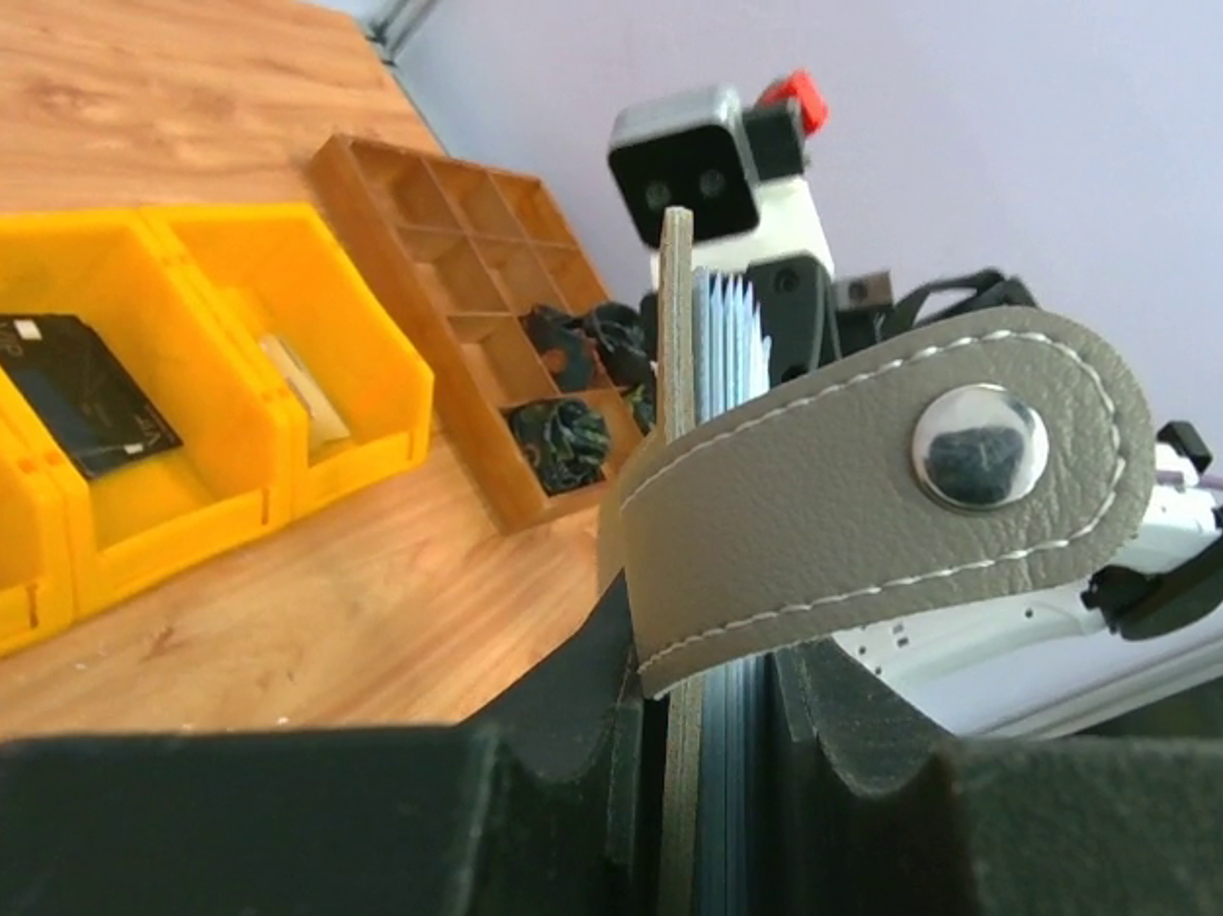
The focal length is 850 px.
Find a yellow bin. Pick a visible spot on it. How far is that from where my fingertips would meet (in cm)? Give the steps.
Where the fingertips would meet: at (721, 582), depth ≈ 14.9 cm
Yellow bin: at (45, 254), depth ≈ 41.3 cm
Ahead = object depth - fingertip depth = 41.3 - 14.9 = 26.4 cm
Right of the fingertips ≈ -33.6 cm
Down from the fingertips ≈ -12.9 cm
Straight-line distance = √(ahead² + right² + down²) = √(26.4² + (-33.6)² + (-12.9)²) = 44.6 cm
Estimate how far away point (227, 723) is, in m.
0.425
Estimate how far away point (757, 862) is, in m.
0.088
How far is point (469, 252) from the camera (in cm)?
73.1
